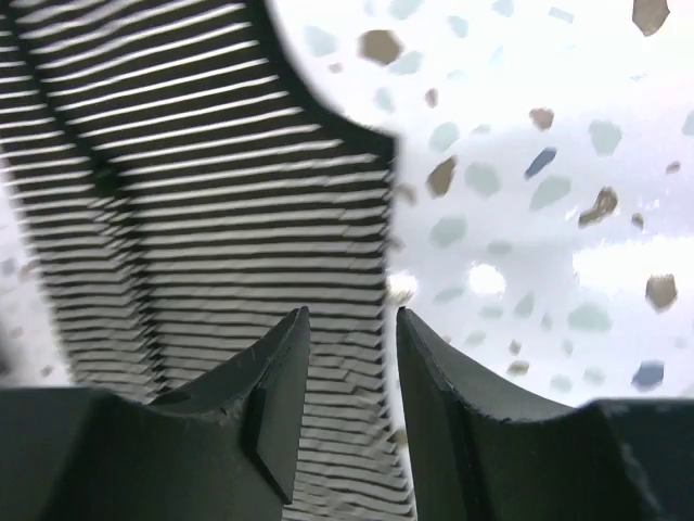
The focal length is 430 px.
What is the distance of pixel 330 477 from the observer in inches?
11.84

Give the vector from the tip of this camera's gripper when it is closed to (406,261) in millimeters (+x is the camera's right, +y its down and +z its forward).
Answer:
(29, -21, 85)

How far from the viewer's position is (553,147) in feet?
0.634

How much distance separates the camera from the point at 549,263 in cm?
20.9

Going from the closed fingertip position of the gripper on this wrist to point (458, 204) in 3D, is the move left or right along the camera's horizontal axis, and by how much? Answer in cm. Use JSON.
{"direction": "right", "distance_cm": 5.3}

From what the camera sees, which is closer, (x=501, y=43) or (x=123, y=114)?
(x=501, y=43)

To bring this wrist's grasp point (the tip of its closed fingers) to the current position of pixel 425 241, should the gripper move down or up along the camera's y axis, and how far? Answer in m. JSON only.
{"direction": "up", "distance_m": 0.032}

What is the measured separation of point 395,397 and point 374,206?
118 mm

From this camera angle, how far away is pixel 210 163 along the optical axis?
25.9 cm

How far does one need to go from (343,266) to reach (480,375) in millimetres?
166

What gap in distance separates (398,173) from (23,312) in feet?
1.185

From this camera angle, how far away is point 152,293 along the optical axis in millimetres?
309

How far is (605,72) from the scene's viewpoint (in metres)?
0.178

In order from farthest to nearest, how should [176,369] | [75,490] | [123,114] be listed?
[176,369] > [123,114] > [75,490]

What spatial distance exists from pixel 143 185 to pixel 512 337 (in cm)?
24.9

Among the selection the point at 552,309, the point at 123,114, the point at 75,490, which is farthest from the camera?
the point at 123,114

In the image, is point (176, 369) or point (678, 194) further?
point (176, 369)

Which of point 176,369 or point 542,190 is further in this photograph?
point 176,369

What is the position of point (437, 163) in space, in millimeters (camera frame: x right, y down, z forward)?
(41, -52, 213)

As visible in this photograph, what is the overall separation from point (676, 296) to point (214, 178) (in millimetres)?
253

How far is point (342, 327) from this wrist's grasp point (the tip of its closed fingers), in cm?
11.3

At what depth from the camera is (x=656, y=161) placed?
0.181 meters

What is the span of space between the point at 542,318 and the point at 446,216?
0.072 metres

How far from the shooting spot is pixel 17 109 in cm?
30.2

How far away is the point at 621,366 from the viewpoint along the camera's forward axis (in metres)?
0.211

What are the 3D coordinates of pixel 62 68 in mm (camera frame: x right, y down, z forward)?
(-193, -130, 277)

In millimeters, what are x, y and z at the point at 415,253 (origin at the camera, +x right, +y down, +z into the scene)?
(32, -7, 231)
